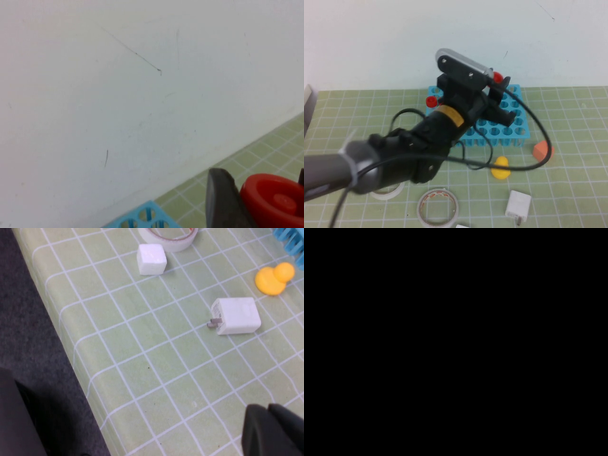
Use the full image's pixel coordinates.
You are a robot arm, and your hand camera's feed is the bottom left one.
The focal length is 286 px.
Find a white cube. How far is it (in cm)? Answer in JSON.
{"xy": [152, 260], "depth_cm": 38.0}
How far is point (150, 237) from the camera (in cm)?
41.7
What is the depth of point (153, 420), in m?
0.322
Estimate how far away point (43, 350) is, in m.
0.856
